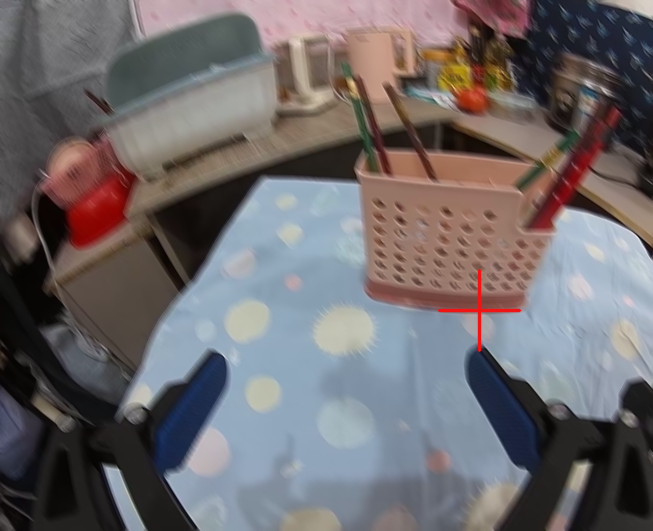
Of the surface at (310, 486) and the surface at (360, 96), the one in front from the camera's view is the surface at (310, 486).
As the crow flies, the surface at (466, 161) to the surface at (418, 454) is 0.27 m.
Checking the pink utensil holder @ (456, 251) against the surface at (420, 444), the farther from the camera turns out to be the pink utensil holder @ (456, 251).
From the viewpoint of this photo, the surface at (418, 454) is 0.19 m away.
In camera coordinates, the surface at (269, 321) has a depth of 0.31 m.
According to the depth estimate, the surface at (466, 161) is 0.24 m from the camera.
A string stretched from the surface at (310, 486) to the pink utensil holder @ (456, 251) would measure 0.24 m.
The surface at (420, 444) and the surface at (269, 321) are 0.20 m apart.
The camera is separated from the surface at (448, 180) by 0.26 m.
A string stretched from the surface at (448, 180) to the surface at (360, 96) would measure 0.12 m.
